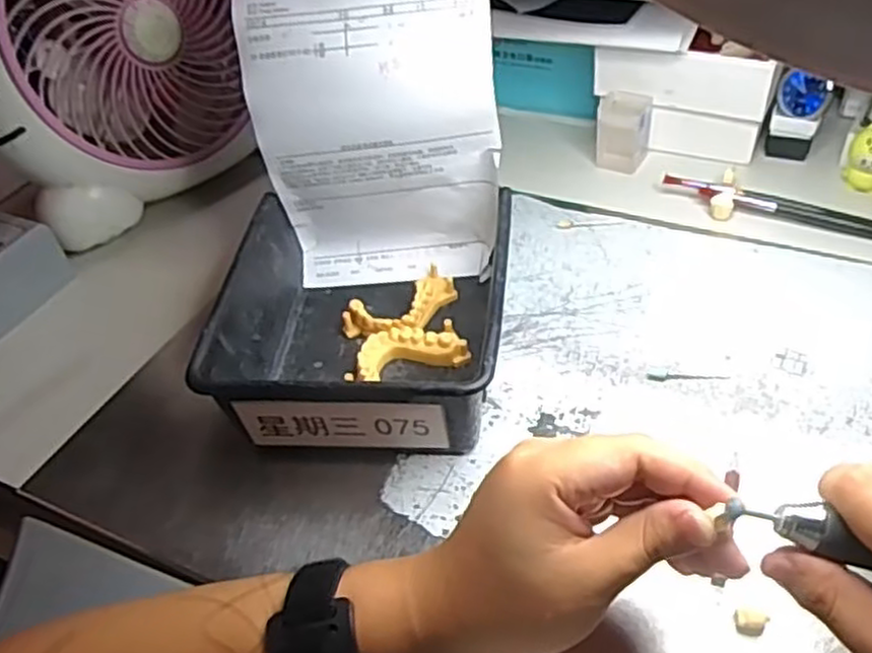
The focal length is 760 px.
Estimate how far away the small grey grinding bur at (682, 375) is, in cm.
45.2
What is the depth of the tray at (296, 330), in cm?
46.0
